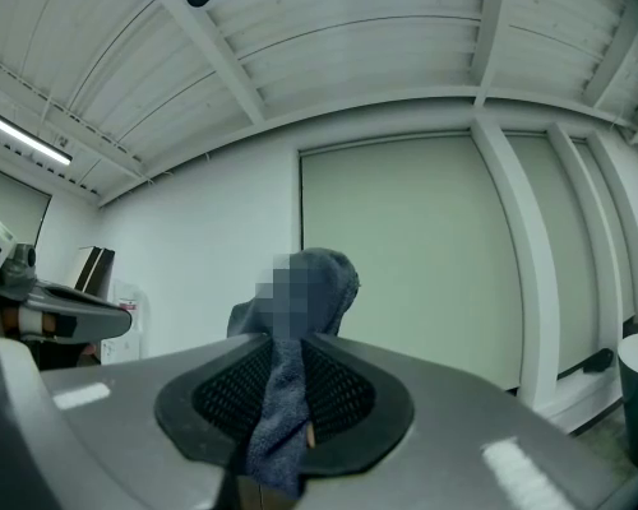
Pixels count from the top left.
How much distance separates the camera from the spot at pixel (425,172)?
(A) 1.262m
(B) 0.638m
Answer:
(A) 1.262m
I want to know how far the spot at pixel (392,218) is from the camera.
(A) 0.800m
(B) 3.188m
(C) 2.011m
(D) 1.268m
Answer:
(D) 1.268m
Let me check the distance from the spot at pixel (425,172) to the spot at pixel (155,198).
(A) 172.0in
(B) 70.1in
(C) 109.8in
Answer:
(C) 109.8in
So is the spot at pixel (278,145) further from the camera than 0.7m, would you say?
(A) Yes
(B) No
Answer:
(A) Yes
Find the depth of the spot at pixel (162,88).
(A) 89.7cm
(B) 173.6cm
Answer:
(A) 89.7cm
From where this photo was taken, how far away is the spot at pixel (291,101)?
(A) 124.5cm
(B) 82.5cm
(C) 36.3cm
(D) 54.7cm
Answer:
(A) 124.5cm
